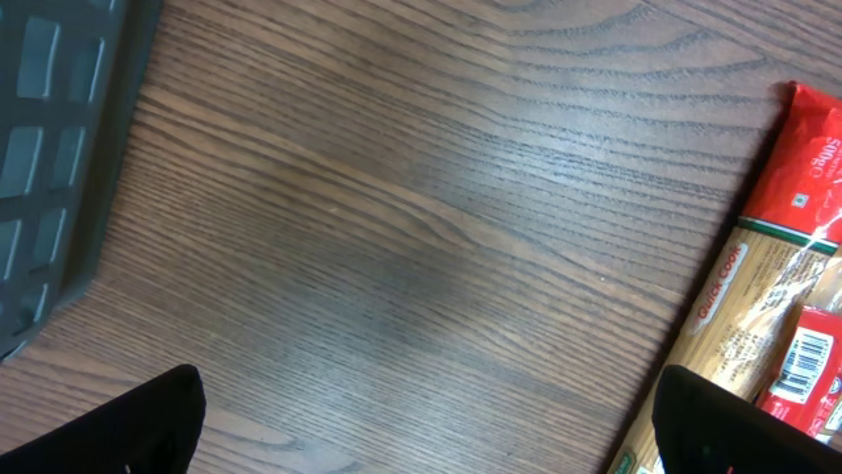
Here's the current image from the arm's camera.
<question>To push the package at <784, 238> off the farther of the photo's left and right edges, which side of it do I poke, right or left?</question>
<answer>right</answer>
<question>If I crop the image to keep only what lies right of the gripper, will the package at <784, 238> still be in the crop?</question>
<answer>yes</answer>
